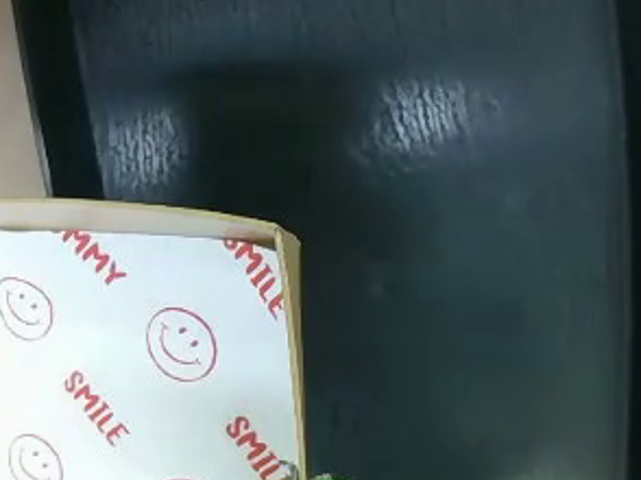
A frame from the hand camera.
range the surface at 496,310 to the surface at 458,94: 4.2 inches
the surface at 543,365 camera distance: 15.3 inches
the surface at 496,310 camera distance: 15.0 inches
camera-to-surface at 533,79 distance: 14.0 inches
the surface at 559,158 depth value: 14.3 inches
camera depth of the surface at 458,94: 14.0 inches
depth to the surface at 391,448: 15.7 inches
